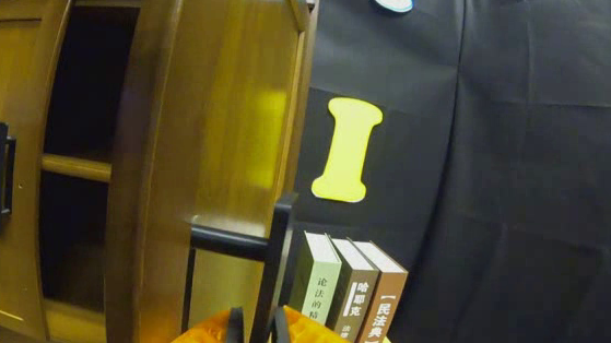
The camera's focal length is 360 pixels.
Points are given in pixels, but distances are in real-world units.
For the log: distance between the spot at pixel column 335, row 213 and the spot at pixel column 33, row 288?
812 mm
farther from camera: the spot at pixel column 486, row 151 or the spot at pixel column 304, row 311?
the spot at pixel column 486, row 151
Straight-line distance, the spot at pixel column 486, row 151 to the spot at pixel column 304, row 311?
755 mm
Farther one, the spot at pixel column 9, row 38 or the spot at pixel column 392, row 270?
the spot at pixel column 392, row 270
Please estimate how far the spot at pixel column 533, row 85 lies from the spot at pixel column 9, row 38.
1137 mm
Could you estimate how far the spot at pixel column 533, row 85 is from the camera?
806 mm
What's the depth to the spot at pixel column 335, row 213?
1017 mm
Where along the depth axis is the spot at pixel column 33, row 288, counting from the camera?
329 mm
